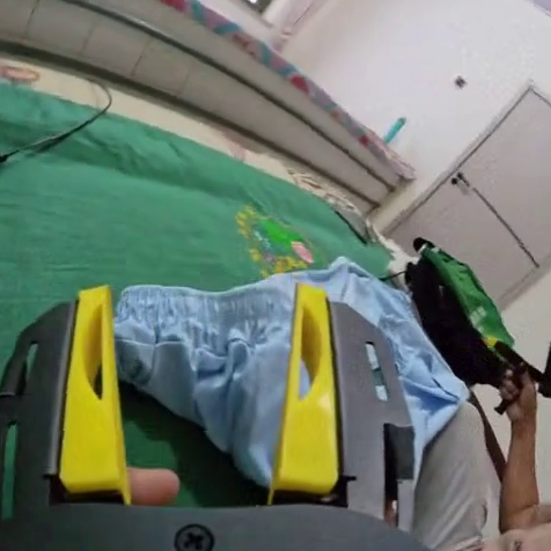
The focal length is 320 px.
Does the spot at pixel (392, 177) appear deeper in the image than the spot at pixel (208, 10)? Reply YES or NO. YES
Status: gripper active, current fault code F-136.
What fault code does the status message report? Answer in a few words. F-136
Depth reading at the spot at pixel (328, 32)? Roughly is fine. around 3.6 m
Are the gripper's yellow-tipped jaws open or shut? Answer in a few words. They are open.
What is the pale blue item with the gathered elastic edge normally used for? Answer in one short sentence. It is normally worn as clothing.
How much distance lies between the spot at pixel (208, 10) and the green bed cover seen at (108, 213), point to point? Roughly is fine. around 1.3 m
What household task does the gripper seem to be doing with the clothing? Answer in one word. Folding
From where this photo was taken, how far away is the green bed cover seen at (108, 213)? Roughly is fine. around 0.5 m
